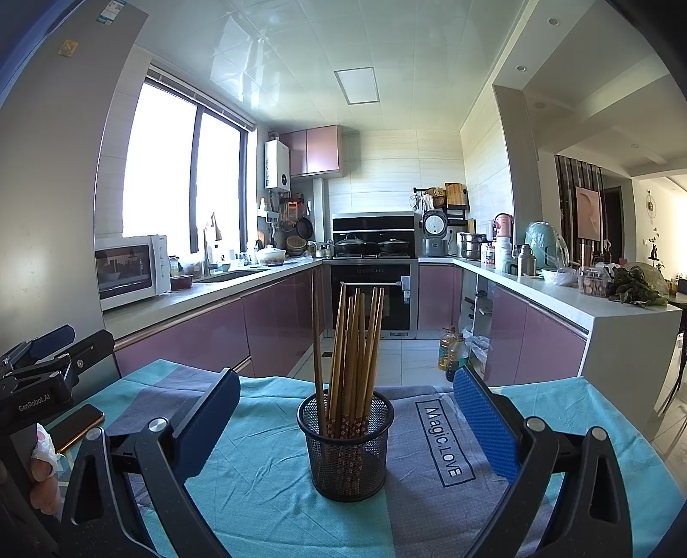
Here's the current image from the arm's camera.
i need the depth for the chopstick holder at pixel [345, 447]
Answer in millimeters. 184
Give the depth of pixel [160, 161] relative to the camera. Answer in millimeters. 1199
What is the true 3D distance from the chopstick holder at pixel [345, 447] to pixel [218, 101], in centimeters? 234.7
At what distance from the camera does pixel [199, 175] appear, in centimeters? 159.9
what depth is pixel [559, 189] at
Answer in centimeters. 216.1
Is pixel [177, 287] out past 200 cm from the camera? no
